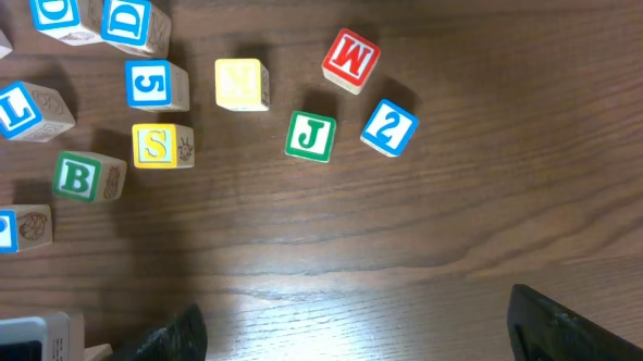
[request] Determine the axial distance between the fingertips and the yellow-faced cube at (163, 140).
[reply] 15.9 cm forward.
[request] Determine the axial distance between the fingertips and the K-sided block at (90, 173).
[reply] 15.1 cm forward.
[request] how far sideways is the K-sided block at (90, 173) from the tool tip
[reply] That's 17.5 cm to the left.
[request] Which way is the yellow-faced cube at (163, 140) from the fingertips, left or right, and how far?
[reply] My estimate is 12.4 cm to the left.
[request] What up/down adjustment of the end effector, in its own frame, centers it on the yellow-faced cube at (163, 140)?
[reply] Estimate: 0.5 cm up.
